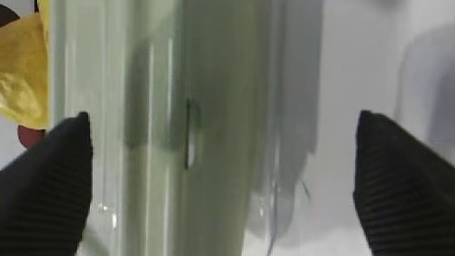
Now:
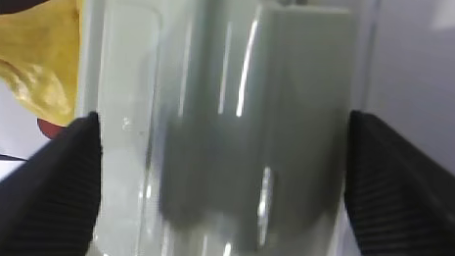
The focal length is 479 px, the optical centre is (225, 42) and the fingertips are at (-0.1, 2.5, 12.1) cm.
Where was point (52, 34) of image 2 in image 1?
[21, 46]
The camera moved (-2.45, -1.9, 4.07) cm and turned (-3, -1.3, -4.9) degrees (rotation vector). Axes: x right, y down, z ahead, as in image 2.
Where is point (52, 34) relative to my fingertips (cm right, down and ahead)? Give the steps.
Same point in image 1: (21, 46)
Lens distortion: small
Corrected for the turn = (21, 46) rotated by (3, 1.3, 4.9) degrees = (35, 4)
Parallax in y = 4 - 34 = -30 px
Pixels from centre = 4 - 42 = -38 px
Depth = (focal length * move down - pixels from centre * move ahead) / parallax = (479 * (-1.9) - (-38) * 4.07) / (-30) = (-910.1 - (-154.66)) / (-30) = -755.44 / (-30) = 25.2 cm
Right of the camera = (x - centre x) * depth / focal length = (52 - 225) * 25.2 / 479 = -9.1 cm
Down from the camera = (y - centre y) * depth / focal length = (34 - 42) * 25.2 / 479 = -0.4 cm
Offset = (right, down, depth) - fingertips = (-9.1, -0.4, 25.2) - (-0.1, 2.5, 12.1) = (-9.0, -2.9, 13.1) cm
Between the fingers? no
